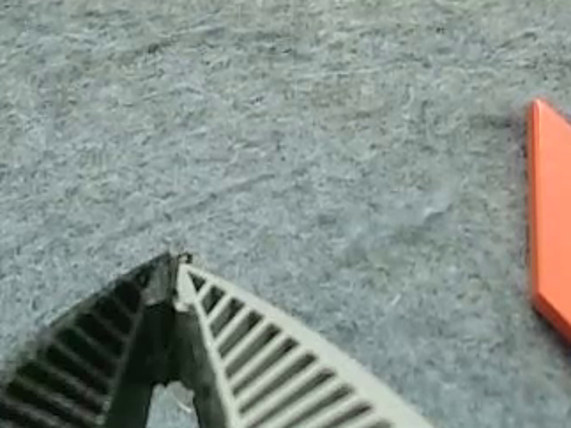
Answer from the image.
Estimate the distance from the camera to the surface at (x=193, y=61).
209 millimeters.

What distance is the surface at (x=329, y=46) from the camera at?
209 millimeters.

What's the distance to the surface at (x=117, y=59) from the camera position?
209 millimeters.

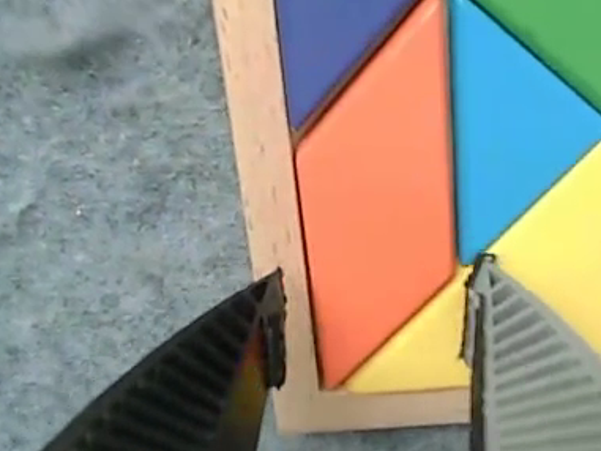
Estimate the distance from the camera to the orange parallelogram @ (x=371, y=191).
119 millimeters.

What distance is the surface at (x=571, y=133) from the camera at?
112 millimeters.

What's the distance to the surface at (x=477, y=309) from the camera position?
114 millimeters.

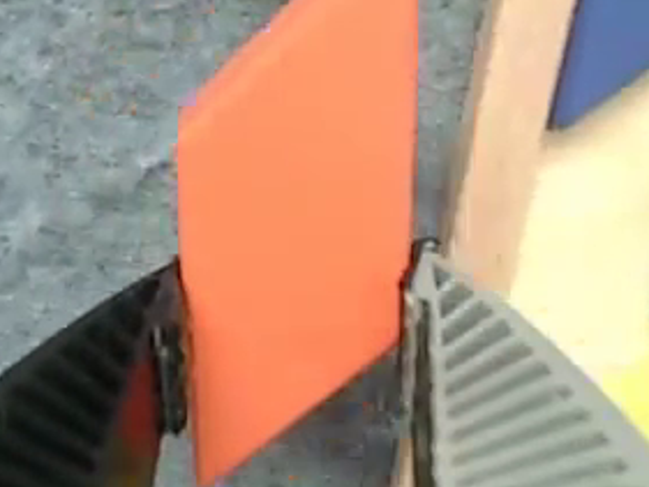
Estimate the distance from the camera to the surface at (x=144, y=225).
148 millimeters.

What distance is the surface at (x=347, y=68) from the camera at?
112 millimeters.

What's the distance to the surface at (x=435, y=137) from the camera position?
146 millimeters.

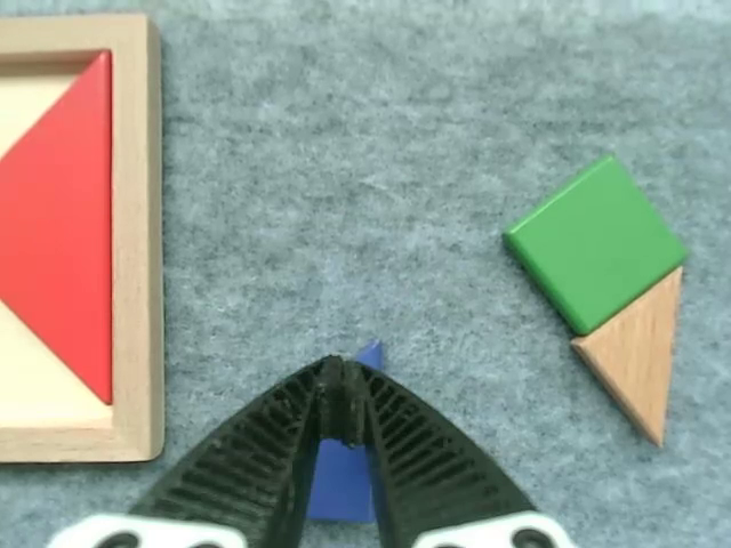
Estimate the distance from the camera to the surface at (x=539, y=130).
145 millimeters.

What distance is the red triangle @ (x=57, y=230) from the camera at?
136 millimeters.

What's the distance to the surface at (x=623, y=475) from the camera position?
141 millimeters.

